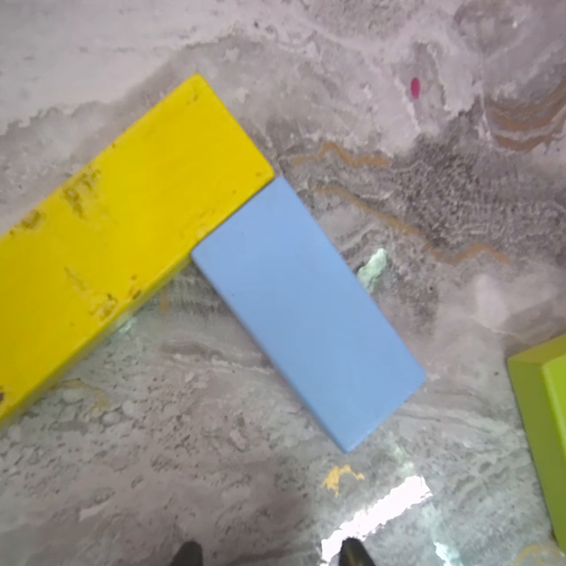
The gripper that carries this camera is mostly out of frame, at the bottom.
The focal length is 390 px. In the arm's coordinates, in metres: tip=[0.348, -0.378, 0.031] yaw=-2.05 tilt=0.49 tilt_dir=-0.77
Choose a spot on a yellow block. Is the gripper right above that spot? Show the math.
Yellow block: pixel (80, 260)
Spot straight below the gripper: (264, 528)
Offset right in the picture ≈ -0.044 m
Offset up in the picture ≈ 0.066 m
Picture right, in the arm's axes = (cos(yaw), sin(yaw)) = (cos(-2.05), sin(-2.05)) = (-0.461, -0.887)
Picture up, in the arm's axes = (-sin(yaw), cos(yaw)) = (0.887, -0.461)
Move = offset right × picture right + offset up × picture up = -0.044 × (-0.461, -0.887) + 0.066 × (0.887, -0.461) = (0.079, 0.009) m
Target = tip + move = (0.348, -0.378) + (0.079, 0.009) = (0.427, -0.369) m
Length of the move = √(0.079² + 0.009²) = 0.080 m
Lined up (within 0.02 m)? 0.080 ≥ 0.02, so no
